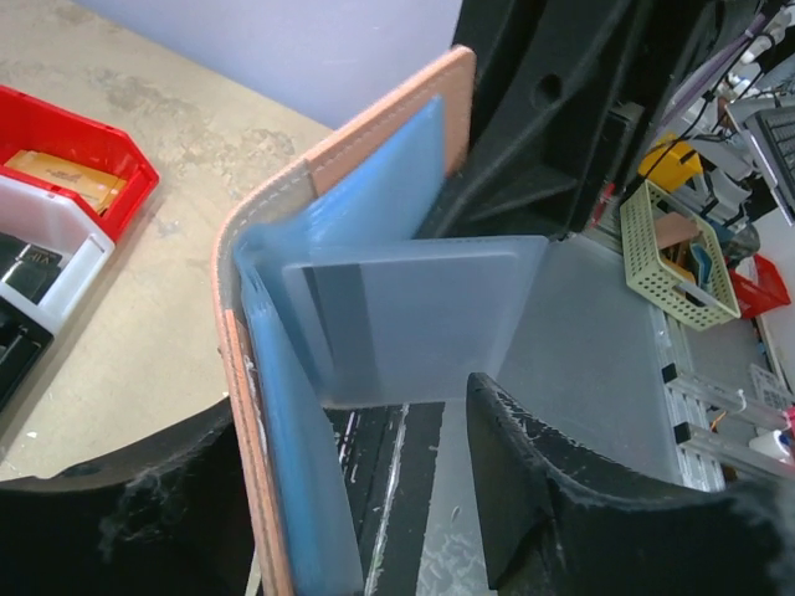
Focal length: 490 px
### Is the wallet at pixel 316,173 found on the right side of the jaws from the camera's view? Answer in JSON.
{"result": false}

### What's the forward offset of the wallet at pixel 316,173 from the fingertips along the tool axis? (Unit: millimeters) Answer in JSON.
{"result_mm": 15}

